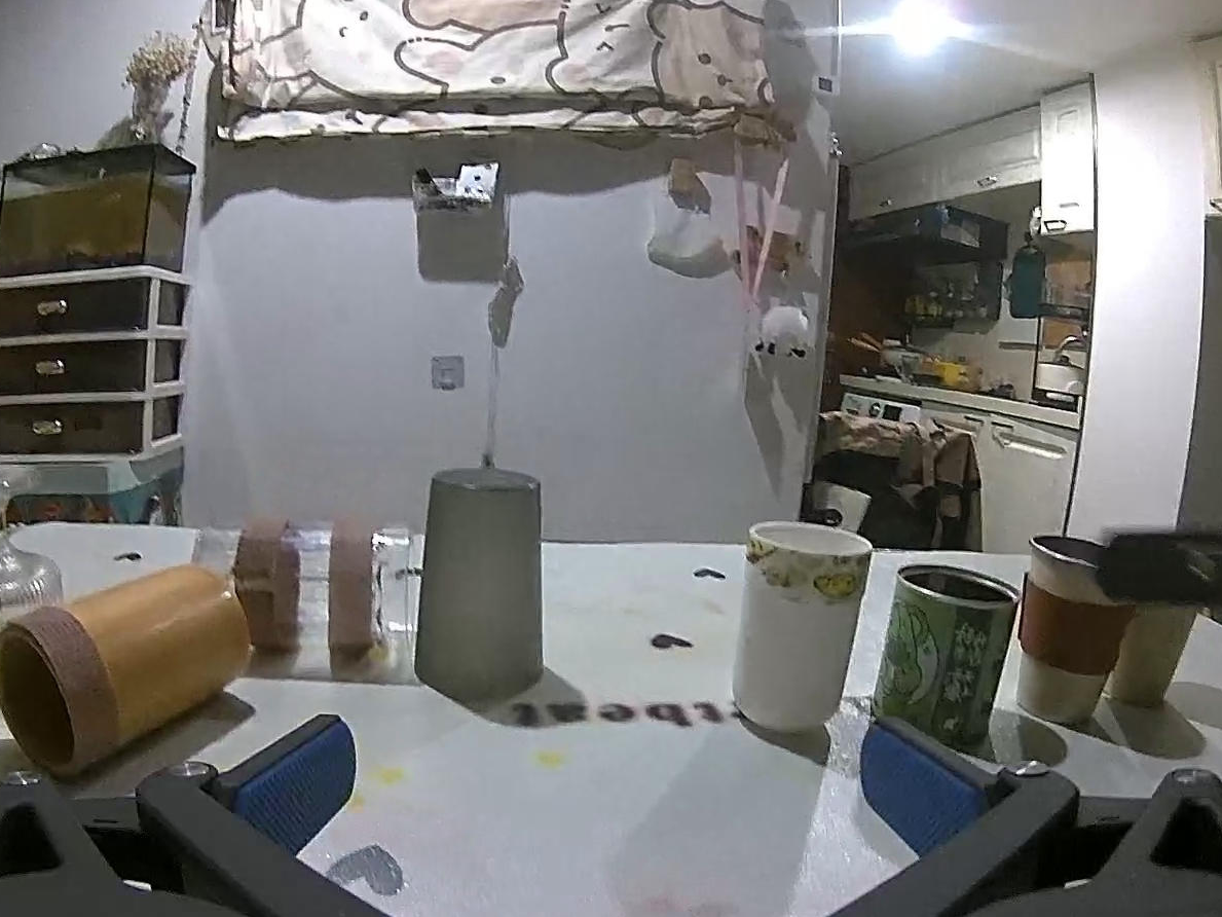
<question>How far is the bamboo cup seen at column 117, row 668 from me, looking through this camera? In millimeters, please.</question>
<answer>270 mm</answer>
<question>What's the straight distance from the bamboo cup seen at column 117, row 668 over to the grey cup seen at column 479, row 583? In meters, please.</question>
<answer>0.187 m</answer>
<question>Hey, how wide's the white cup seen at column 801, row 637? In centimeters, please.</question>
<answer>5.9 cm</answer>
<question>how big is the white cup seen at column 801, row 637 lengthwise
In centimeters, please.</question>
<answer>10.9 cm</answer>
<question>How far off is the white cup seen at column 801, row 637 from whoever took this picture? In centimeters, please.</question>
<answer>36.1 cm</answer>
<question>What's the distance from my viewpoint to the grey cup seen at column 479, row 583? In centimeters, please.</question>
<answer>39.3 cm</answer>
